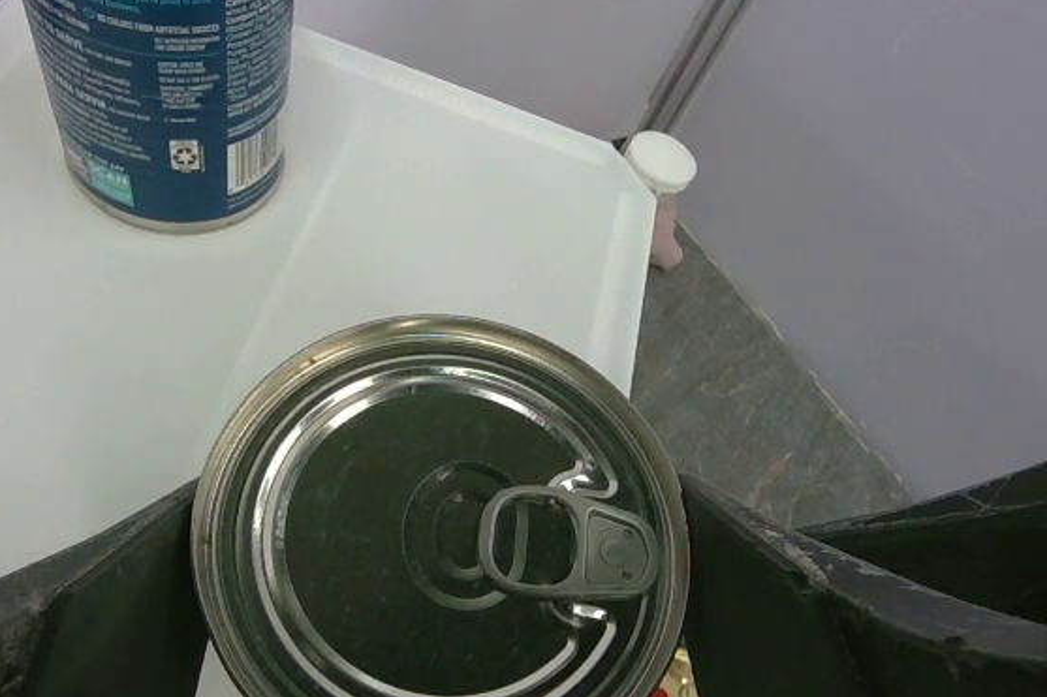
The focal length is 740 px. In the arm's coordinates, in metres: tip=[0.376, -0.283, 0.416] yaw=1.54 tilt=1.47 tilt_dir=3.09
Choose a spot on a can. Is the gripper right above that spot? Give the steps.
Can: pixel (164, 42)
Where the gripper would land: (445, 491)
Gap right in the image ≈ -0.084 m
Gap up in the image ≈ 0.136 m
Image right, in the arm's axes = (cos(yaw), sin(yaw)) = (cos(1.54), sin(1.54)) = (0.031, 1.000)
Image up, in the arm's axes = (-sin(yaw), cos(yaw)) = (-1.000, 0.031)
Move = gap right · image right + gap up · image up = -0.084 · (0.031, 1.000) + 0.136 · (-1.000, 0.031) = (-0.139, -0.080) m
Target = tip + move = (0.376, -0.283) + (-0.139, -0.080) = (0.237, -0.363) m
Distance to move = √((-0.139)² + (-0.080)²) = 0.160 m
Lined up (within 0.02 m)? 0.160 ≥ 0.02, so no
